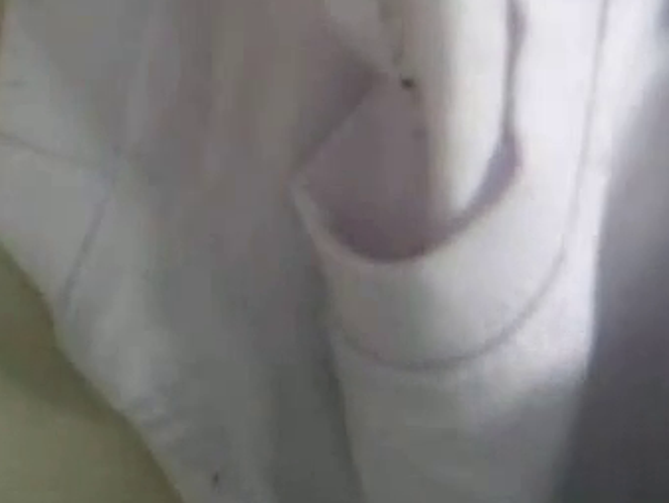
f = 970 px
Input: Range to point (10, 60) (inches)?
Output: 5.0
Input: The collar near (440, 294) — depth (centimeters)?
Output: 10.9
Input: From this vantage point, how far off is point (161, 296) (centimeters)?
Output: 13.6
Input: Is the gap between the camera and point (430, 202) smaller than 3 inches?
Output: No.
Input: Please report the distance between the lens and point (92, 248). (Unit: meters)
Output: 0.133
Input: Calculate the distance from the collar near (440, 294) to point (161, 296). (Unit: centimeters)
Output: 4.5
